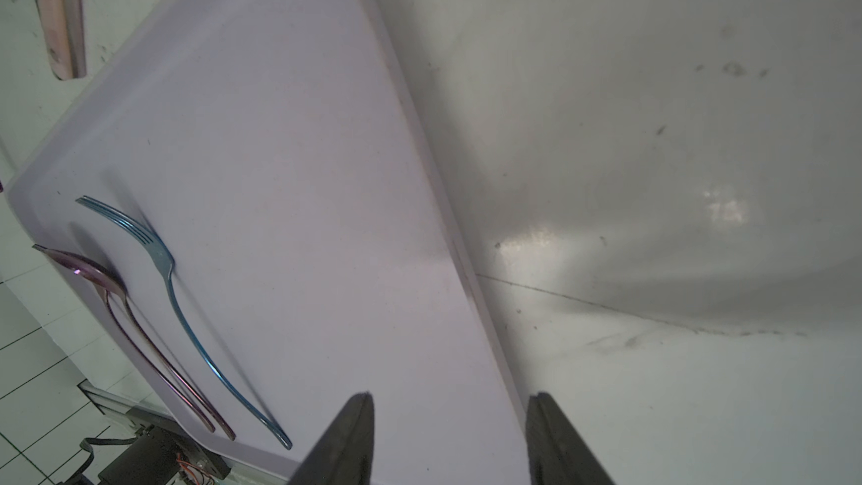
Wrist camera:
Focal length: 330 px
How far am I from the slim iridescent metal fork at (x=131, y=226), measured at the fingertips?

~219 mm

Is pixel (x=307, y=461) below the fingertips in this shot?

yes

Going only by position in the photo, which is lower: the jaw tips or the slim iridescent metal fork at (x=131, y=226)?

the jaw tips

